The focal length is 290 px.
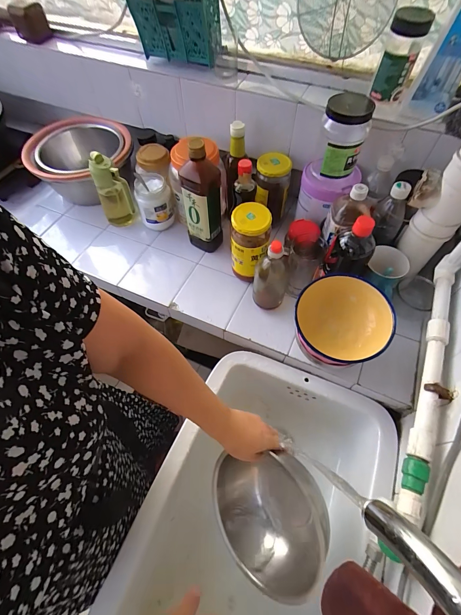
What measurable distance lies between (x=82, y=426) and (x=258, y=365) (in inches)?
17.12

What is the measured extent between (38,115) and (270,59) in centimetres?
82.3

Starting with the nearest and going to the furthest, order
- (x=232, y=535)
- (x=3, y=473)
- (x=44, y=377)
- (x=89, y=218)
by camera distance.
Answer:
(x=3, y=473), (x=44, y=377), (x=232, y=535), (x=89, y=218)

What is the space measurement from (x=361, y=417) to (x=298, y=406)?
0.488 feet

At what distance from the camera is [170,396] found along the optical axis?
1.298 feet

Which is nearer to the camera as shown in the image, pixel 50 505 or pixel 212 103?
pixel 50 505

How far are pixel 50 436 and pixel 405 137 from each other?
0.77 metres

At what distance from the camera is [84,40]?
0.84 meters

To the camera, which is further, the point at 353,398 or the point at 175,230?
the point at 175,230

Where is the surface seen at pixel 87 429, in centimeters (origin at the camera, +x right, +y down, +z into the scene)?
(-13.6, 11.7, 27.6)

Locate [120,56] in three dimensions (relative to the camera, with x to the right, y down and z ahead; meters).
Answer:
(-0.301, -0.682, 0.823)

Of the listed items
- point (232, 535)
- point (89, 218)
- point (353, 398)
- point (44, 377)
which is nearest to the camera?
point (44, 377)

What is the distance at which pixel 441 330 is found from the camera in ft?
1.69

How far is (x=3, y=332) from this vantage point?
0.20m

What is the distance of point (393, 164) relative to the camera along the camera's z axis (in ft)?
2.14

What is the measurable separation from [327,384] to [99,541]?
48.4 centimetres

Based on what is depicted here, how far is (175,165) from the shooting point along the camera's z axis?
0.73m

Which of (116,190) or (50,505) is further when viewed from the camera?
(116,190)

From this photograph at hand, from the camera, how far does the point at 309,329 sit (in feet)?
1.86

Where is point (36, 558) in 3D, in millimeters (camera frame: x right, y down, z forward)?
(-167, 217, 245)

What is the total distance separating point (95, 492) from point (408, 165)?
82.0cm

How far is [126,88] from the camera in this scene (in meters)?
0.82

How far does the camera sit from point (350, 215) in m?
0.60
